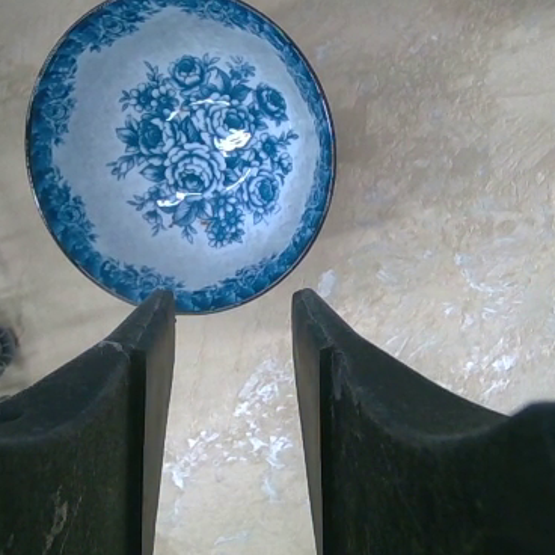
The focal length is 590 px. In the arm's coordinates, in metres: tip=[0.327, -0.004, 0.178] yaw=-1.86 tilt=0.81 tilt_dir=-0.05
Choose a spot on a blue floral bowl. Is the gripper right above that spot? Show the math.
Blue floral bowl: at (181, 130)
Where the gripper would land: (280, 259)
Error right in the picture ≈ -0.049 m
Error up in the picture ≈ 0.049 m
Picture right, in the arm's axes = (cos(yaw), sin(yaw)) = (cos(-1.86), sin(-1.86)) = (-0.285, -0.958)
Picture up, in the arm's axes = (-sin(yaw), cos(yaw)) = (0.958, -0.285)
Move = error right × picture right + error up × picture up = -0.049 × (-0.285, -0.958) + 0.049 × (0.958, -0.285) = (0.061, 0.033) m
New position = tip + move = (0.327, -0.004) + (0.061, 0.033) = (0.388, 0.029) m
Length of the move = √(0.061² + 0.033²) = 0.069 m
Lined up (within 0.02 m)? 0.069 ≥ 0.02, so no
